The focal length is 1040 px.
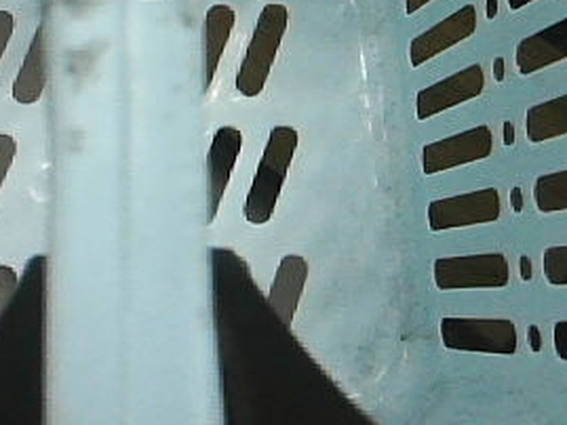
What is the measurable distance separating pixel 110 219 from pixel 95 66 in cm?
1.4

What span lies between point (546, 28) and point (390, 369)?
12.3 cm

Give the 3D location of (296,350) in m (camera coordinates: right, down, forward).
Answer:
(0.001, 0.012, 0.096)

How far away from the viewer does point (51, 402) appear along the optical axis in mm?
80

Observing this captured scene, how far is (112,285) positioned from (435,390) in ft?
0.820

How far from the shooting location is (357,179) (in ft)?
1.123

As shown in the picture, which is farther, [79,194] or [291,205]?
[291,205]

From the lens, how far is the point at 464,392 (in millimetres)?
305

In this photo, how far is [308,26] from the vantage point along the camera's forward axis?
0.344 m

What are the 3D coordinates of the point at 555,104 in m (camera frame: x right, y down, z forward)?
(0.065, -0.027, 0.265)

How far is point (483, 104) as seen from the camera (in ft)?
0.948

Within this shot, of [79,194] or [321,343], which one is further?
[321,343]

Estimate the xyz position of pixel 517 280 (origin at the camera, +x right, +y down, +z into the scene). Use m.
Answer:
(0.058, 0.016, 0.280)

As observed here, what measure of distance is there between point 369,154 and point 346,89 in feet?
0.073

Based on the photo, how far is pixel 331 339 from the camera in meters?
0.343

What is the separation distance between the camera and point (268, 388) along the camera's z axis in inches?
3.52

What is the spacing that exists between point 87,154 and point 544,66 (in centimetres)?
20.1

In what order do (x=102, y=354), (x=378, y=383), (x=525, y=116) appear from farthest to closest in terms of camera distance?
(x=378, y=383) > (x=525, y=116) > (x=102, y=354)

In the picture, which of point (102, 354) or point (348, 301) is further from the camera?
point (348, 301)

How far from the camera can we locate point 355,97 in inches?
13.53

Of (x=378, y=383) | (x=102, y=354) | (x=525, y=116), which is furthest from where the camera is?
(x=378, y=383)

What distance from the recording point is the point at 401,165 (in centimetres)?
33.5

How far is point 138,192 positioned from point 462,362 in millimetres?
236
